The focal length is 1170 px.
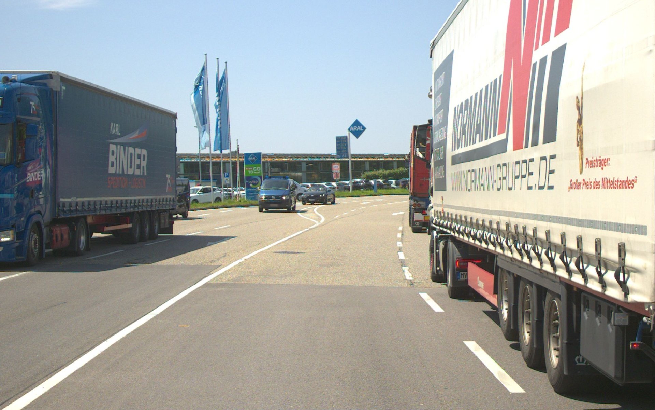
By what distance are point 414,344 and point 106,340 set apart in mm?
3180

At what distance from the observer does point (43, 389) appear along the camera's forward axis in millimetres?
8936

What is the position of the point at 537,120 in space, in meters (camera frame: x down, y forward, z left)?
(-0.62, 9.07, -1.65)

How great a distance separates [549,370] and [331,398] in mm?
1813

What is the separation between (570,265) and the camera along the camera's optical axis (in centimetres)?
798

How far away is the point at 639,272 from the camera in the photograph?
242 inches

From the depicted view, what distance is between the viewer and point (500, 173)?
11.4 m

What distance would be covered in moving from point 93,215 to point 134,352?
1622 cm

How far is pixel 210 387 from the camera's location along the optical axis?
9.21m

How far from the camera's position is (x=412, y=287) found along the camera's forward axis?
19545 mm

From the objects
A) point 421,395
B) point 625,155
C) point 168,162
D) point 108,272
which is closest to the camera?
point 625,155

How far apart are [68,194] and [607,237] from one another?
1962 centimetres

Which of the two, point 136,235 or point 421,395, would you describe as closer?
point 421,395

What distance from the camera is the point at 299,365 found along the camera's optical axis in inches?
413

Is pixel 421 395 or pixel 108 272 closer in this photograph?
pixel 421 395

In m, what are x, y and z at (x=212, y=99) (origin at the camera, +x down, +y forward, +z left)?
(-6.73, 78.31, 7.54)

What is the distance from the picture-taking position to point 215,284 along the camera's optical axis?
63.0 ft

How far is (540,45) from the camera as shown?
9.17m

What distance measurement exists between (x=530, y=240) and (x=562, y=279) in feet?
4.48

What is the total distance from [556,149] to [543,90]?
69 cm

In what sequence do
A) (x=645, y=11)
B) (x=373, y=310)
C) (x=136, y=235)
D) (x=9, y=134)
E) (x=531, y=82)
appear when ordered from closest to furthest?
(x=645, y=11)
(x=531, y=82)
(x=373, y=310)
(x=9, y=134)
(x=136, y=235)

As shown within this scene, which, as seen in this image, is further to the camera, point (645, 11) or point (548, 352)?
point (548, 352)

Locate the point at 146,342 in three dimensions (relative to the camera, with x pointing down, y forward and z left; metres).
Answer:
(1.43, 11.93, 1.82)
